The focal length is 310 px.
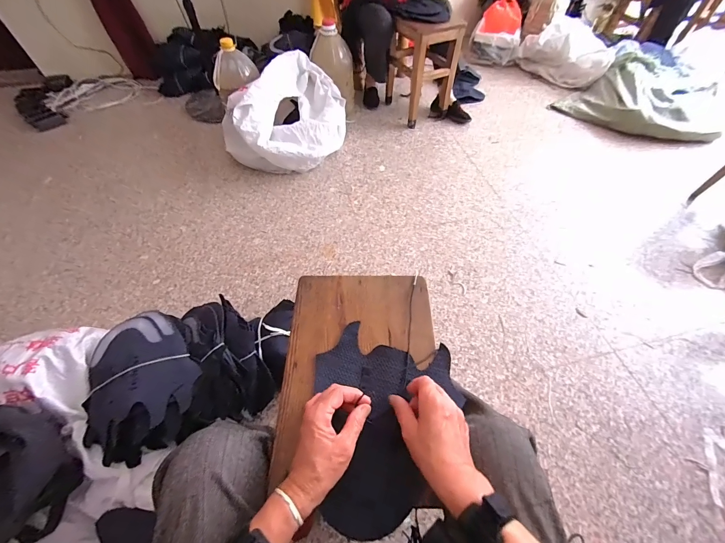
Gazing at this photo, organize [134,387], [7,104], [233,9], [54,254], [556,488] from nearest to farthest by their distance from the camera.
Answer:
[134,387] → [556,488] → [54,254] → [7,104] → [233,9]

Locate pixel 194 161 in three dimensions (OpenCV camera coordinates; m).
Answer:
(-0.739, -0.482, 1.355)

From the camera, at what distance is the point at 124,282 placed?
1.01m

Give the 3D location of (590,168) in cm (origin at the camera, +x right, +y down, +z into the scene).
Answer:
(103.6, -46.8, 140.2)

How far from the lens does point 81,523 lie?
59.1cm

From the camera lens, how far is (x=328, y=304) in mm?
521

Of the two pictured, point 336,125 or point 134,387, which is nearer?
point 134,387

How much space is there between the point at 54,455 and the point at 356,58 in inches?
73.29

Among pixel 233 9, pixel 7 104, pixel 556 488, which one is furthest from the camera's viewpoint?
pixel 233 9

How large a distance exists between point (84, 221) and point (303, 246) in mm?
801

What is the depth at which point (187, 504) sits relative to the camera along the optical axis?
32.3 centimetres

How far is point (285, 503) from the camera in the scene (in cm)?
31.3

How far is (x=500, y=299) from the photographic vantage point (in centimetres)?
99.1

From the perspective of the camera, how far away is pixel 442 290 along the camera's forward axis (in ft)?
3.34

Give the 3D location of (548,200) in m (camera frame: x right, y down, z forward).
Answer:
(0.754, -0.288, 1.252)

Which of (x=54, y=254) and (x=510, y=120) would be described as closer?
(x=54, y=254)

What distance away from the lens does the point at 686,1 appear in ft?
5.78

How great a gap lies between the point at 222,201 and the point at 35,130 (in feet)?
3.28

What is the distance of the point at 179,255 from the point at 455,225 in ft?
3.31

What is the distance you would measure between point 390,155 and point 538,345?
1.00 meters

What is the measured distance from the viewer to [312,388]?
0.45 meters

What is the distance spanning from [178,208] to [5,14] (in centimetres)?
131.0
